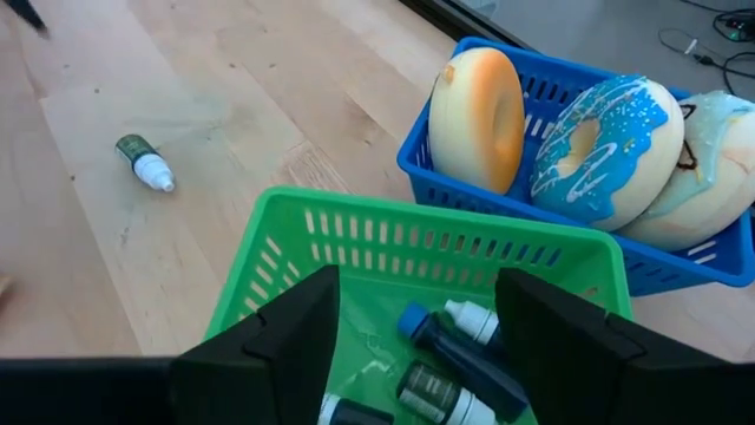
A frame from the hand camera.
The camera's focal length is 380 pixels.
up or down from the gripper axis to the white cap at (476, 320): down
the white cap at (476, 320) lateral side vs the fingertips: right
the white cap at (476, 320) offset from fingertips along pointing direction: 50 millimeters
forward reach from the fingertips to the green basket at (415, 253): 69 millimeters
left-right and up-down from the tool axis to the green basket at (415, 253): right 7 millimeters, then down 25 millimeters
